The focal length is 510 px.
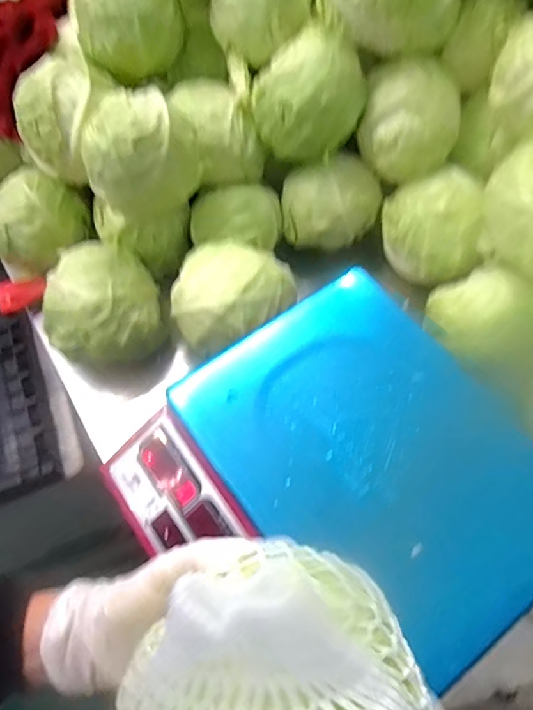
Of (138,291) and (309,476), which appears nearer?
(309,476)

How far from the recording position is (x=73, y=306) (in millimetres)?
494

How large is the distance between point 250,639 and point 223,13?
56.1 centimetres

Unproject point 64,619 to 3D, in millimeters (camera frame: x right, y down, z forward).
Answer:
(-113, 148, 284)

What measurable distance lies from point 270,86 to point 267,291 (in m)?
0.20

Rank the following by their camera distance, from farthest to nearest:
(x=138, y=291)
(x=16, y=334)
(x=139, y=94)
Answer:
(x=16, y=334) → (x=138, y=291) → (x=139, y=94)

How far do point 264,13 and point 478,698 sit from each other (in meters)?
0.67

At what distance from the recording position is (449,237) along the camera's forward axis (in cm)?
52.7

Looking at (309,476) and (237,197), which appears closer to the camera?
(309,476)

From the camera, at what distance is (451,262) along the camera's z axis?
54.1 cm

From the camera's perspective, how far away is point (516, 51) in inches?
17.92

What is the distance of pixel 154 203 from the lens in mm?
506

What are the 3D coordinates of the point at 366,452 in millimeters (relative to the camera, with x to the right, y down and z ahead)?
(80, 78, 404)

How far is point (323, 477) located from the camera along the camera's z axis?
39.6cm

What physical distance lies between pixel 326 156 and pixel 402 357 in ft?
0.76

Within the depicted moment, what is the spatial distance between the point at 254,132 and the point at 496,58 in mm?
246

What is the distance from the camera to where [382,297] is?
1.531ft

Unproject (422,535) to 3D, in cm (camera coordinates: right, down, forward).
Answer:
(11.5, 13.3, 37.4)

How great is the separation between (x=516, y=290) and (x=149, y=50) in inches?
17.29

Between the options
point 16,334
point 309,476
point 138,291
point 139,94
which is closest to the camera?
point 309,476

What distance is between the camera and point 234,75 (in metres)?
0.54

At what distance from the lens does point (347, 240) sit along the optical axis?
0.59m

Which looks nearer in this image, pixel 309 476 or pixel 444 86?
pixel 309 476
